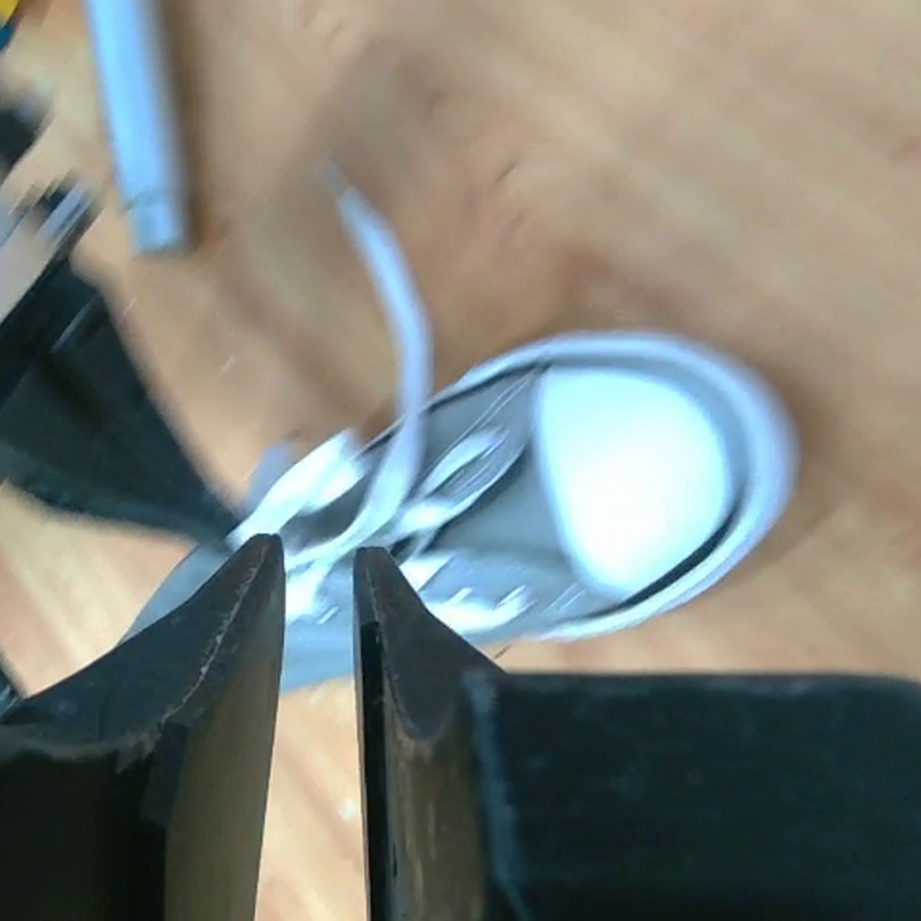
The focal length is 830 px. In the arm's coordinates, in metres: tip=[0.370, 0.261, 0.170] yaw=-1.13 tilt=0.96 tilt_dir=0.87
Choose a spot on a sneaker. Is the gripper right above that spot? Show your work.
Sneaker: pixel (568, 488)
Going straight down, the gripper lands at: (521, 505)
Offset right in the picture ≈ 0.014 m
Offset up in the picture ≈ 0.006 m
Picture right, in the arm's axes = (cos(yaw), sin(yaw)) = (cos(-1.13), sin(-1.13)) = (0.427, -0.904)
Picture up, in the arm's axes = (-sin(yaw), cos(yaw)) = (0.904, 0.427)
Move = offset right · picture right + offset up · picture up = 0.014 · (0.427, -0.904) + 0.006 · (0.904, 0.427) = (0.011, -0.010) m
New position = tip + move = (0.370, 0.261) + (0.011, -0.010) = (0.381, 0.251) m
Length of the move = √(0.011² + (-0.010)²) = 0.015 m
Lined up (within 0.02 m)? 0.015 < 0.02, so yes
